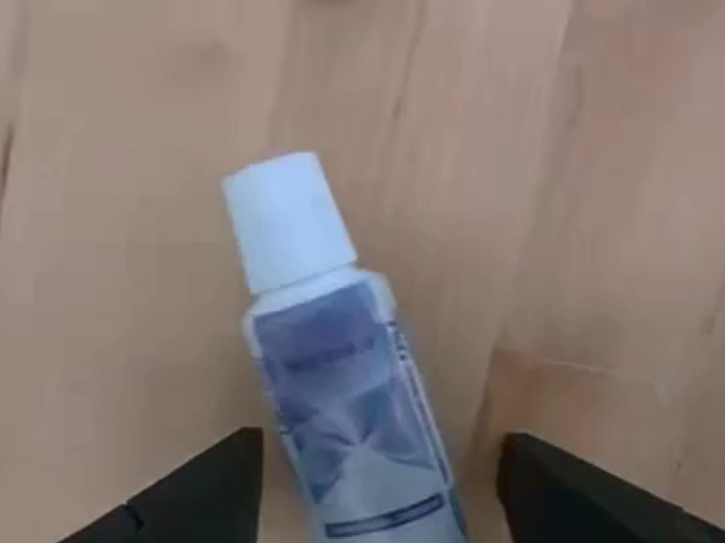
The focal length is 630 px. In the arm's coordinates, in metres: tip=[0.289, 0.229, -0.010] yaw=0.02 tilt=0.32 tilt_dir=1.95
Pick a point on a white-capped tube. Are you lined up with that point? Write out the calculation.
White-capped tube: pixel (341, 429)
Going straight down, the gripper lands at: (398, 452)
Error right in the image ≈ -0.008 m
Error up in the image ≈ 0.008 m
Image right, in the arm's axes = (cos(yaw), sin(yaw)) = (cos(0.02), sin(0.02)) = (1.000, 0.020)
Image up, in the arm's axes = (-sin(yaw), cos(yaw)) = (-0.020, 1.000)
Move = error right · image right + error up · image up = -0.008 · (1.000, 0.020) + 0.008 · (-0.020, 1.000) = (-0.008, 0.008) m
Goal = tip + move = (0.289, 0.229) + (-0.008, 0.008) = (0.281, 0.237) m
Length of the move = √((-0.008)² + 0.008²) = 0.011 m
Lined up (within 0.02 m)? 0.011 < 0.02, so yes
